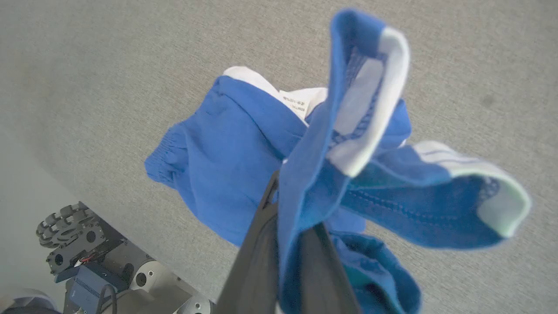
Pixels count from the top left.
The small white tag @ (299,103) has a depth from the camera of 17.9 cm.
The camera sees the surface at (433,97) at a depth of 17.7 cm.
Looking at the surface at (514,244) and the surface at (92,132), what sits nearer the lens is the surface at (514,244).
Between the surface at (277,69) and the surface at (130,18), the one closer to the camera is the surface at (277,69).
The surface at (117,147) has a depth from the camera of 22.6 cm.
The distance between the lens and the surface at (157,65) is 22.0 cm.
